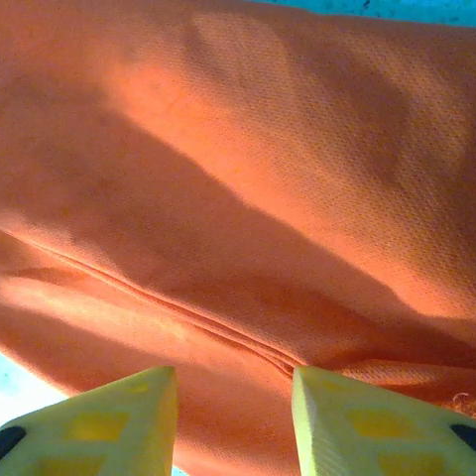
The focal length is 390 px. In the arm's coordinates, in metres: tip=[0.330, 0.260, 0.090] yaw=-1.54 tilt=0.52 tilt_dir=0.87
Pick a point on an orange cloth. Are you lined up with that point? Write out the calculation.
Orange cloth: pixel (256, 178)
Spot straight below the gripper: (295, 314)
Offset right in the picture: about -0.016 m
Offset up in the picture: about 0.052 m
Picture right, in the arm's axes = (cos(yaw), sin(yaw)) = (cos(-1.54), sin(-1.54)) = (0.031, -1.000)
Picture up, in the arm's axes = (-sin(yaw), cos(yaw)) = (1.000, 0.031)
Move = offset right * picture right + offset up * picture up = -0.016 * (0.031, -1.000) + 0.052 * (1.000, 0.031) = (0.052, 0.018) m
New position = tip + move = (0.330, 0.260) + (0.052, 0.018) = (0.382, 0.278) m
Length of the move = sqrt(0.052^2 + 0.018^2) = 0.055 m
Lined up (within 0.02 m)? 0.055 >= 0.02, so no
